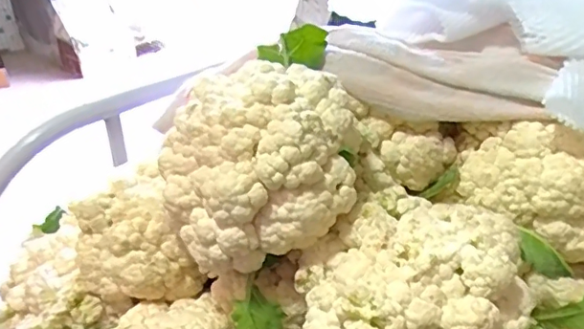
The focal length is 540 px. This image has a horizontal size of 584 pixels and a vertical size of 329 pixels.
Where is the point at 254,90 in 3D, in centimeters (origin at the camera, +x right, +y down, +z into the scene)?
(-2.9, -5.6, 41.2)

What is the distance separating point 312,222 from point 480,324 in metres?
0.14

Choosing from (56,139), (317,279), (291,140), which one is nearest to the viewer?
(291,140)

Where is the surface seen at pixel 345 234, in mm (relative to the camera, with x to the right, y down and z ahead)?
(43, 57, 442)

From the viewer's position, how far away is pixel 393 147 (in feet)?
1.72

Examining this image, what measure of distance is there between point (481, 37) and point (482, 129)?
0.15 metres

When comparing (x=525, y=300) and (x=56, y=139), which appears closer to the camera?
(x=525, y=300)

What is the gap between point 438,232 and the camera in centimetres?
41.9

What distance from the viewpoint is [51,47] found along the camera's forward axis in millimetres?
1658

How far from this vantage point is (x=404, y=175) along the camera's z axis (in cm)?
52.8

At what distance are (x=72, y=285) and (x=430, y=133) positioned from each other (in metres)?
0.37

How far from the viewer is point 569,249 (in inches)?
19.99

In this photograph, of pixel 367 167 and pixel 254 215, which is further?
pixel 367 167

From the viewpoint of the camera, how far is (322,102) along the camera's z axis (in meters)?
0.43

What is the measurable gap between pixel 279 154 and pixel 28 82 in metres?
1.53

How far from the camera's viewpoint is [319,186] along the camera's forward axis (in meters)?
0.41

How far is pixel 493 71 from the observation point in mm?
527

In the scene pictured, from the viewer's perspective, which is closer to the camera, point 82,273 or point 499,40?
point 82,273

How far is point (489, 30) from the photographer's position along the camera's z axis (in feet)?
2.08

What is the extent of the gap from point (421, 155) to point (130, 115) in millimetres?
374

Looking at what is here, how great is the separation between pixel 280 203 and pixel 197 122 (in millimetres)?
92

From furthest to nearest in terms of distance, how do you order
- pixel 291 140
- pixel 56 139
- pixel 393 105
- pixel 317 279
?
1. pixel 56 139
2. pixel 393 105
3. pixel 317 279
4. pixel 291 140

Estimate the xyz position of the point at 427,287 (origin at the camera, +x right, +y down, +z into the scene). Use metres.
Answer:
(0.098, 0.089, 0.393)
